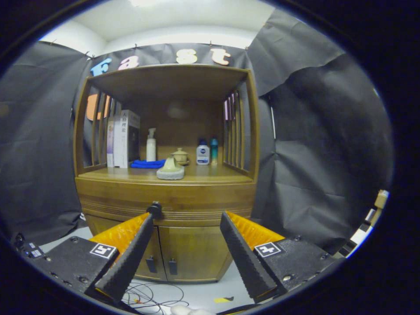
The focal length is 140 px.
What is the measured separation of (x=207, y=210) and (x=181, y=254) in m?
0.23

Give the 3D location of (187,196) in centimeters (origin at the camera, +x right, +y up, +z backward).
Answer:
(-5.4, -11.5, -34.5)

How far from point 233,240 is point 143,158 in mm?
668

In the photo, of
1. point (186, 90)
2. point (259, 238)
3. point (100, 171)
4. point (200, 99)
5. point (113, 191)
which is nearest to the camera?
point (259, 238)

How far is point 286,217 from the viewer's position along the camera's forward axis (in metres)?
0.74

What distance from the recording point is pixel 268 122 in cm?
98.3

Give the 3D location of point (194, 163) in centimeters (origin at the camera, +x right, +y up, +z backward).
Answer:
(-7.5, -3.1, -70.1)

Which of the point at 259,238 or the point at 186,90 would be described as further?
the point at 186,90

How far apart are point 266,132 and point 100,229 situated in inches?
45.50

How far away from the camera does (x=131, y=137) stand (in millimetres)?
530

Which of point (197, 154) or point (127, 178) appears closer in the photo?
point (127, 178)

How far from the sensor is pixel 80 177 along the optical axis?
285mm

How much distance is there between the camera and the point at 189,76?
39.6 centimetres

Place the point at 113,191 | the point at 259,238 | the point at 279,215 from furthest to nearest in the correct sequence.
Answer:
the point at 279,215
the point at 113,191
the point at 259,238

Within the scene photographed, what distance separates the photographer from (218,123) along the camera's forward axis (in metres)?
0.70

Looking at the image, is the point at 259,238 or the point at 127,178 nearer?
the point at 259,238

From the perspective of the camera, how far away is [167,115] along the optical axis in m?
0.66

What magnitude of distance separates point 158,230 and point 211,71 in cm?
58.7

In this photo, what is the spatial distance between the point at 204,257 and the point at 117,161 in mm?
553

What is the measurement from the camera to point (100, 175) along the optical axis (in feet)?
1.11

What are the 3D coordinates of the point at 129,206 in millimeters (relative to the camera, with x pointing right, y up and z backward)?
(-217, -158, -319)

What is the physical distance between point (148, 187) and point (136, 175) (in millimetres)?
106

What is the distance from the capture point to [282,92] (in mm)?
840
